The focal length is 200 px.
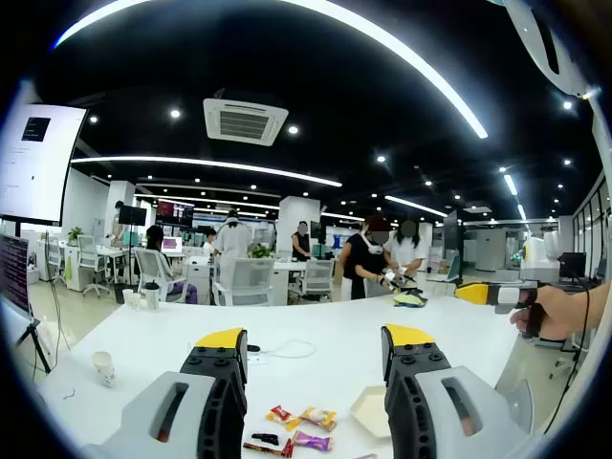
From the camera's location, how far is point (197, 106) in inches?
78.46

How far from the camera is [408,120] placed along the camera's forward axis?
2125 mm

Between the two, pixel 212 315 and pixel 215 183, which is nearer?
pixel 212 315

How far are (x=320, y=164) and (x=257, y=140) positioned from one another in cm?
173.1

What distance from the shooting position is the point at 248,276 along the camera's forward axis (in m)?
1.800

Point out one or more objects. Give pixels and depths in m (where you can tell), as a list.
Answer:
- paper cup (103, 367)
- white cable (287, 351)
- wrapped candies (307, 415)
- shallow white container (371, 412)
- wide white desk (315, 336): 0.831 m

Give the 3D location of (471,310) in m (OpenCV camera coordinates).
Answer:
(1.144, 0.535, 1.023)

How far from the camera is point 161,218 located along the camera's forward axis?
2.243 meters

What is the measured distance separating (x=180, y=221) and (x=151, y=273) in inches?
44.76

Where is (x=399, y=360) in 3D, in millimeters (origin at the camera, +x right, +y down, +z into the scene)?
(38, 54, 68)

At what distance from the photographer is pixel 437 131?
84.94 inches

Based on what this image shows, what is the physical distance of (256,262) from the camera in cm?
180.7

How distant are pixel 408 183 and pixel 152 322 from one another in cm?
489.1

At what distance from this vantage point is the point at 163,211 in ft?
7.425

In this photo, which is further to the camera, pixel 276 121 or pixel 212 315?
pixel 276 121

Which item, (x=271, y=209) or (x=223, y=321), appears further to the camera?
(x=271, y=209)

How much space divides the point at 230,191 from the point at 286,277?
3367mm

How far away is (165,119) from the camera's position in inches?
82.61
